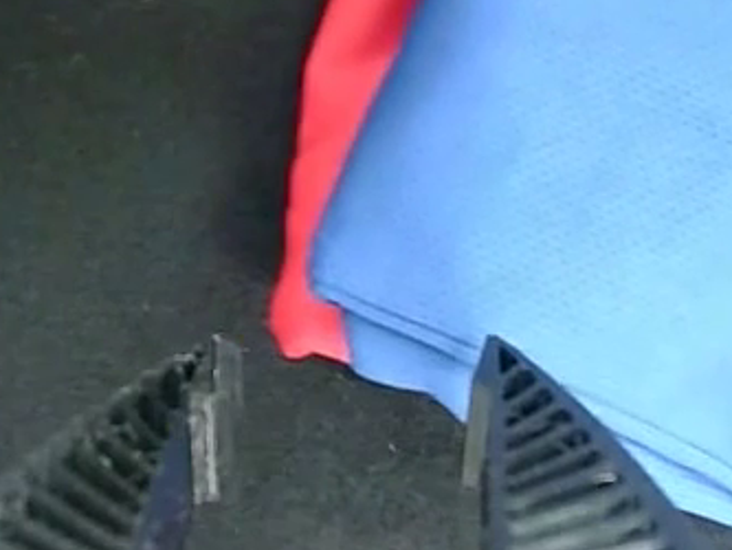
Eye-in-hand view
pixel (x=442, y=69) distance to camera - 15.6 cm
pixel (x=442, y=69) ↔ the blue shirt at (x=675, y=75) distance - 3.5 cm
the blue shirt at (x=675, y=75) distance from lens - 15.7 cm
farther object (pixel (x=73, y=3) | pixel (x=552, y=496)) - pixel (x=73, y=3)
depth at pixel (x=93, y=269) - 18.1 cm
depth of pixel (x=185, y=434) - 11.5 cm
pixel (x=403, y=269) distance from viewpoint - 15.8 cm
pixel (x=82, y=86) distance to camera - 17.5 cm
